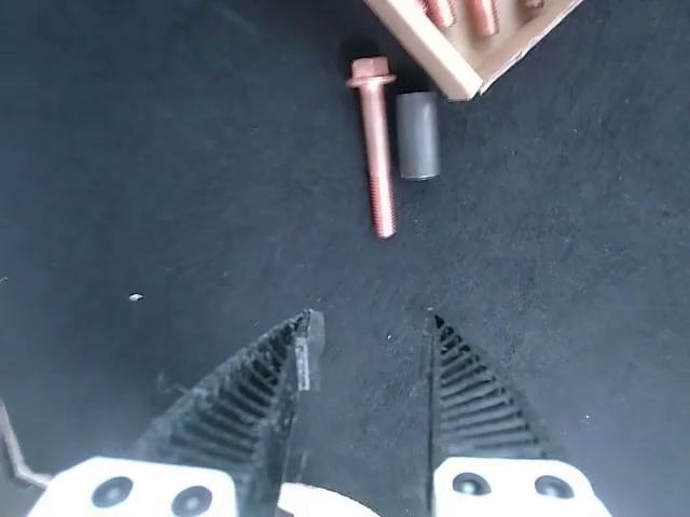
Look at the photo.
The 3D distance between the spot at pixel 560,54 and the spot at pixel 244,275 comes to 17.0 cm.
Along the camera's viewing axis, the spot at pixel 560,54 is 20.8 cm out.
Between the spot at pixel 482,68 and the spot at pixel 244,275, the one lying at greater depth is the spot at pixel 244,275.
Of the spot at pixel 380,419 and the spot at pixel 482,59, the more remote from the camera is the spot at pixel 380,419.
The direct distance between the spot at pixel 31,301 and the spot at pixel 482,68 works out to 23.0 cm.
